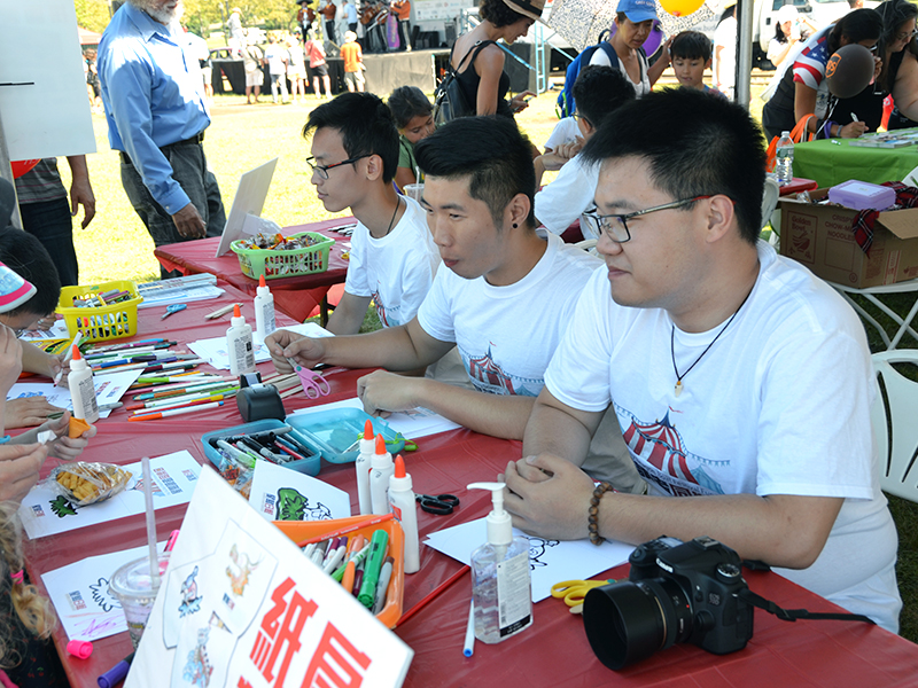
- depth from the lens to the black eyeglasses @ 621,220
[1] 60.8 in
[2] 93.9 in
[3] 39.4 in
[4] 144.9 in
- 1
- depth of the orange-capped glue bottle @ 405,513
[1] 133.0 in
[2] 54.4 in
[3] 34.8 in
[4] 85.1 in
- 2
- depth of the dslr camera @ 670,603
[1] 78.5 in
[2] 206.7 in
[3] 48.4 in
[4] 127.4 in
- 3
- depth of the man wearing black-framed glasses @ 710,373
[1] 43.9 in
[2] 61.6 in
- 2
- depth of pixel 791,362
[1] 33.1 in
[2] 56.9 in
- 2
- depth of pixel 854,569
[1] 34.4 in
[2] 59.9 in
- 2
